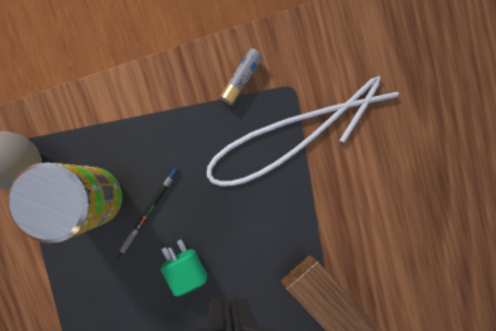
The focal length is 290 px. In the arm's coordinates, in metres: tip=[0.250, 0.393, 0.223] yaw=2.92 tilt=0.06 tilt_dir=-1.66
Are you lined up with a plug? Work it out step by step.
Plug: pixel (183, 269)
Going straight down, the gripper lands at: (217, 227)
Offset right in the image ≈ -0.040 m
Offset up in the image ≈ -0.045 m
Image right, in the arm's axes = (cos(yaw), sin(yaw)) = (cos(2.92), sin(2.92)) = (-0.976, 0.220)
Image up, in the arm's axes = (-sin(yaw), cos(yaw)) = (-0.220, -0.976)
Move = offset right * image right + offset up * image up = -0.040 * (-0.976, 0.220) + (-0.045) * (-0.220, -0.976) = (0.049, 0.035) m
New position = tip + move = (0.250, 0.393) + (0.049, 0.035) = (0.299, 0.428) m
Length of the move = sqrt(0.049^2 + 0.035^2) = 0.060 m
Lined up (within 0.02 m)? 0.060 >= 0.02, so no
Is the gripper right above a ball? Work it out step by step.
Ball: pixel (3, 158)
Going straight down, the gripper lands at: (217, 227)
Offset right in the image ≈ -0.228 m
Offset up in the image ≈ 0.082 m
Image right, in the arm's axes = (cos(yaw), sin(yaw)) = (cos(2.92), sin(2.92)) = (-0.976, 0.220)
Image up, in the arm's axes = (-sin(yaw), cos(yaw)) = (-0.220, -0.976)
Move = offset right * image right + offset up * image up = -0.228 * (-0.976, 0.220) + 0.082 * (-0.220, -0.976) = (0.204, -0.130) m
New position = tip + move = (0.250, 0.393) + (0.204, -0.130) = (0.454, 0.263) m
Length of the move = sqrt(0.204^2 + (-0.130)^2) = 0.242 m
Lined up (within 0.02 m)? 0.242 >= 0.02, so no
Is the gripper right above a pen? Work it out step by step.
Pen: pixel (148, 211)
Going straight down, the gripper lands at: (217, 227)
Offset right in the image ≈ -0.088 m
Offset up in the image ≈ 0.020 m
Image right, in the arm's axes = (cos(yaw), sin(yaw)) = (cos(2.92), sin(2.92)) = (-0.976, 0.220)
Image up, in the arm's axes = (-sin(yaw), cos(yaw)) = (-0.220, -0.976)
Move = offset right * image right + offset up * image up = -0.088 * (-0.976, 0.220) + 0.020 * (-0.220, -0.976) = (0.081, -0.039) m
New position = tip + move = (0.250, 0.393) + (0.081, -0.039) = (0.331, 0.354) m
Length of the move = sqrt(0.081^2 + (-0.039)^2) = 0.090 m
Lined up (within 0.02 m)? 0.090 >= 0.02, so no
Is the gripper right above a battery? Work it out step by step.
Battery: pixel (241, 76)
Going straight down, the gripper lands at: (217, 227)
Offset right in the image ≈ 0.027 m
Offset up in the image ≈ 0.181 m
Image right, in the arm's axes = (cos(yaw), sin(yaw)) = (cos(2.92), sin(2.92)) = (-0.976, 0.220)
Image up, in the arm's axes = (-sin(yaw), cos(yaw)) = (-0.220, -0.976)
Move = offset right * image right + offset up * image up = 0.027 * (-0.976, 0.220) + 0.181 * (-0.220, -0.976) = (-0.066, -0.171) m
New position = tip + move = (0.250, 0.393) + (-0.066, -0.171) = (0.184, 0.222) m
Length of the move = sqrt((-0.066)^2 + (-0.171)^2) = 0.183 m
Lined up (within 0.02 m)? 0.183 >= 0.02, so no
